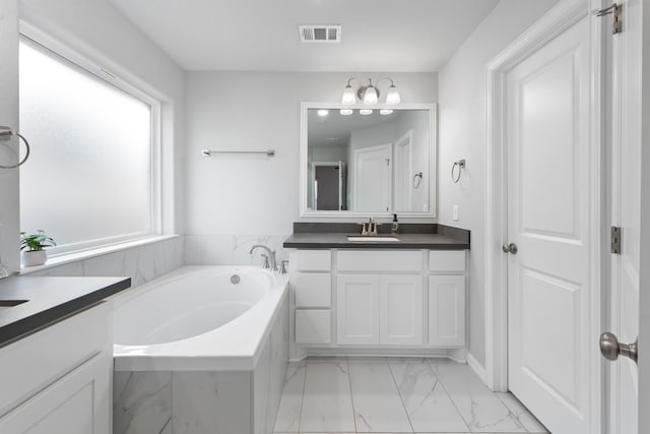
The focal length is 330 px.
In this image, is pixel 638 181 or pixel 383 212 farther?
pixel 383 212

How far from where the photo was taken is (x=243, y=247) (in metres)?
2.94

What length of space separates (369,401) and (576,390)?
1010 mm

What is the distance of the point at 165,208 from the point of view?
275 centimetres

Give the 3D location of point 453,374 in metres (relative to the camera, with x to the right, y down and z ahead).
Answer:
(0.87, 1.06, 2.22)

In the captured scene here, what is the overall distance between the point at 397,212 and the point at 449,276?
0.80m

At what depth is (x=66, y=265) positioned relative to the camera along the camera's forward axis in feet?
5.28

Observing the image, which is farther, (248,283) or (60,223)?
(248,283)

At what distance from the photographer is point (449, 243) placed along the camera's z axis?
7.68 feet

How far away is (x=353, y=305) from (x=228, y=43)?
2.13 metres

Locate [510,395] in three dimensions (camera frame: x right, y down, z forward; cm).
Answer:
(110, 106, 195)

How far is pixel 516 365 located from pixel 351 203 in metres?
1.68

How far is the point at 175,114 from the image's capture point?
274 cm

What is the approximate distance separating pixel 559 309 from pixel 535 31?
4.34ft

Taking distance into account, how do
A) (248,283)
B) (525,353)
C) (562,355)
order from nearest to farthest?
(562,355)
(525,353)
(248,283)

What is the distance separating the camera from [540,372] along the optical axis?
5.52 ft

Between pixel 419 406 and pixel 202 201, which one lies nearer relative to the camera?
pixel 419 406

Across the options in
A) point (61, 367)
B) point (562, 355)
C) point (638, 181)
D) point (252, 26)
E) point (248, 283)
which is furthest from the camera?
point (248, 283)

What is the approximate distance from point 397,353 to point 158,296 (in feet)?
5.76

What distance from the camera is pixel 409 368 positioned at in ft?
7.55

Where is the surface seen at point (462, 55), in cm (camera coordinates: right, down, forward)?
(101, -119, 242)

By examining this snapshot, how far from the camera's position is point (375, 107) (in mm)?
2920

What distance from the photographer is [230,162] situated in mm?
2918
